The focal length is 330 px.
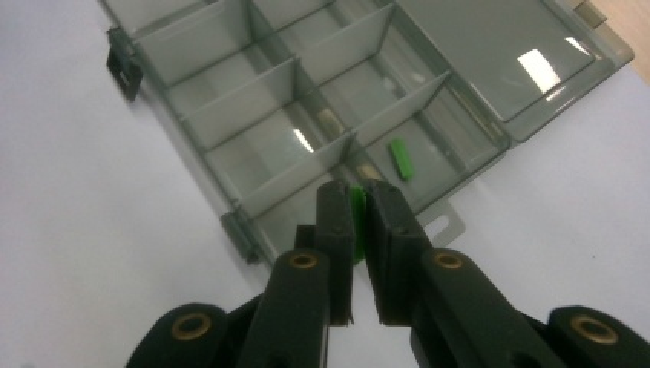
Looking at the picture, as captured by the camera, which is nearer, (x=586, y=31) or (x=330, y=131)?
(x=330, y=131)

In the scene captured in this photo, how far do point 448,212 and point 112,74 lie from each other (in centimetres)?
19.7

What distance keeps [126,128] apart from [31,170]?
0.177 feet

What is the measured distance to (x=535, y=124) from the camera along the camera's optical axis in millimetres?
208

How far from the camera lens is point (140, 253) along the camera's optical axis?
176mm

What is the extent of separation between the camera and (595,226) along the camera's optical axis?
0.198 metres

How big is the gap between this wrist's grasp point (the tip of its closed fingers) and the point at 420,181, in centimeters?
9.6

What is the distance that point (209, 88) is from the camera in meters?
0.202

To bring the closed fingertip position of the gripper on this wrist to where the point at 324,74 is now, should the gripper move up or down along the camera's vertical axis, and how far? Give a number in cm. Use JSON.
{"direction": "up", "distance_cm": 7.2}

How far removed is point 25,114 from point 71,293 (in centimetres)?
10.8

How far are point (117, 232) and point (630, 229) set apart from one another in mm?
296

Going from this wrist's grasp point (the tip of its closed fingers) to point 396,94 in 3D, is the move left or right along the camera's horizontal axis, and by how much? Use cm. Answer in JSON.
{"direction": "right", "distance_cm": 3.6}

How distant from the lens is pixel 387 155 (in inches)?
7.81

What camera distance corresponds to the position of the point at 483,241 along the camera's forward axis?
190mm

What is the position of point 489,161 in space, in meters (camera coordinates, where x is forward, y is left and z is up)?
(0.168, -0.084, 0.011)

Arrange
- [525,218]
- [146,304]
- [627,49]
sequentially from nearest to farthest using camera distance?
[146,304]
[525,218]
[627,49]

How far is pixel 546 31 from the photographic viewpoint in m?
0.225

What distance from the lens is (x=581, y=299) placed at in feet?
0.613

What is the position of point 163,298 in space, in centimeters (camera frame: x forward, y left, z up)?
(17.1, 8.3, -5.9)

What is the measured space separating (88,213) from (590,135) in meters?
0.304

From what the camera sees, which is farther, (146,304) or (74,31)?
(74,31)

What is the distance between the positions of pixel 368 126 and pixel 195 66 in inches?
4.48

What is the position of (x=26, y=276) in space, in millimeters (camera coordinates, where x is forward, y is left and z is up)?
(169, 152, -47)

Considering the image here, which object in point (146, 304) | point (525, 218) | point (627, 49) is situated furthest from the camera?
point (627, 49)

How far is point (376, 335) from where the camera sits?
0.174 meters

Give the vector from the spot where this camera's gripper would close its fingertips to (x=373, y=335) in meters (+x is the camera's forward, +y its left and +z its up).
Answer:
(0.061, -0.017, -0.073)

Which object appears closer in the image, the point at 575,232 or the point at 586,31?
the point at 575,232
